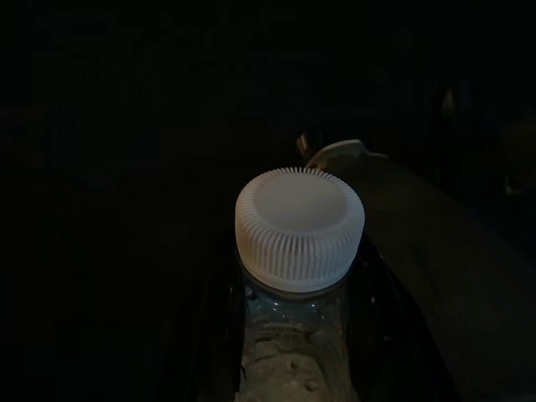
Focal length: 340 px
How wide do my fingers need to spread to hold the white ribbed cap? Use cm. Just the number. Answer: 2.8
